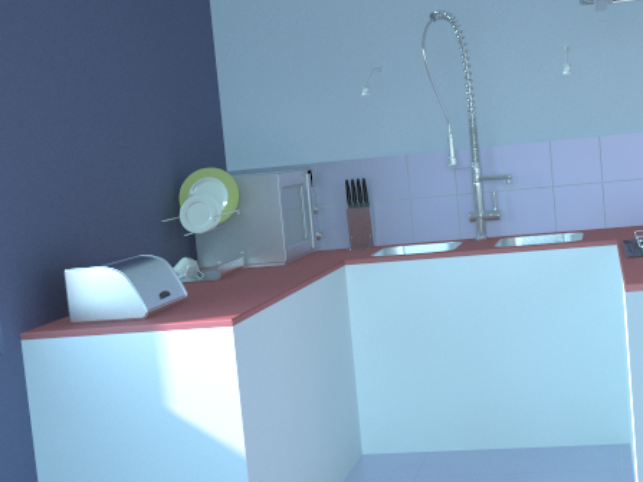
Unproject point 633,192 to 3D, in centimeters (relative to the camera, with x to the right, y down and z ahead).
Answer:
(125, -19, 515)

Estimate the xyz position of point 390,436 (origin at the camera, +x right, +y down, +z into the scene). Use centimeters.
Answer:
(26, 75, 484)

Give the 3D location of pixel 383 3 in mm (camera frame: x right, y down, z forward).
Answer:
(254, -976, 5307)

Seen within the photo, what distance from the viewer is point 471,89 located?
5.13 m

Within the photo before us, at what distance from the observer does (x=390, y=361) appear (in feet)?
15.8

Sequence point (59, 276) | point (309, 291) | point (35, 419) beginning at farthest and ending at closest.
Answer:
point (309, 291)
point (59, 276)
point (35, 419)

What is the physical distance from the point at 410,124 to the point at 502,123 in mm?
379

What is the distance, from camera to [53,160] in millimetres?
3759

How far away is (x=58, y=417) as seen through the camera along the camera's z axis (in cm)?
345

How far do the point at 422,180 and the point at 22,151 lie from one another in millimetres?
2163

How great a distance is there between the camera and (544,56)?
519cm

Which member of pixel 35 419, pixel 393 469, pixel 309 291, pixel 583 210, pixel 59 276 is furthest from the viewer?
pixel 583 210

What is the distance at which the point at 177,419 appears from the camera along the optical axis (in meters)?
3.37

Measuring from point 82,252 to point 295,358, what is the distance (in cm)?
73

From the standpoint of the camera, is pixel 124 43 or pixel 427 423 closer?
pixel 124 43

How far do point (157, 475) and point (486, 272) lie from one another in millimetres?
1756

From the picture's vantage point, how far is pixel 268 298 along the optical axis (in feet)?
12.3

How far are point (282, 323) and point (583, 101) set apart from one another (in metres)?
1.95

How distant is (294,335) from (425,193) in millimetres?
1539

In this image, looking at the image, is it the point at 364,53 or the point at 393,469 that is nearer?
the point at 393,469

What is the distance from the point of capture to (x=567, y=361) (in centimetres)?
467

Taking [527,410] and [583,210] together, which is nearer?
[527,410]

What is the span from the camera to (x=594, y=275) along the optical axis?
15.2 feet
